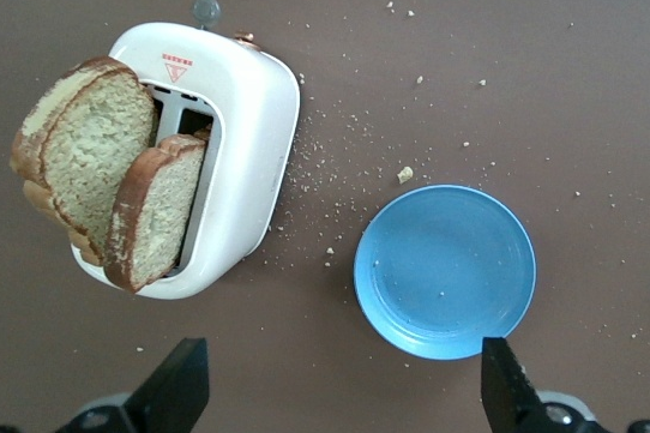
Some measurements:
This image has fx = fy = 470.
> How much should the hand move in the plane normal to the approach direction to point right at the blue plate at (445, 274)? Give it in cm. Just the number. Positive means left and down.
[-8.7, +8.4]
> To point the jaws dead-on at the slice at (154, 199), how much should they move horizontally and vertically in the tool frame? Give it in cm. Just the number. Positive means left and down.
[+13.5, -3.2]
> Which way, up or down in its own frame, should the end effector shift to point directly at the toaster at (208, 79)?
up
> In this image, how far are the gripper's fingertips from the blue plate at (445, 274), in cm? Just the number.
37.2
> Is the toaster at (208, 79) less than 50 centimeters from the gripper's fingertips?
Yes
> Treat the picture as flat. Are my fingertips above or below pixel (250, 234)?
Below
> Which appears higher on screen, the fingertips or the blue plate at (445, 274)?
The blue plate at (445, 274)
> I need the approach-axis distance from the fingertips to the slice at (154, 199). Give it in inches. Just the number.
5.5
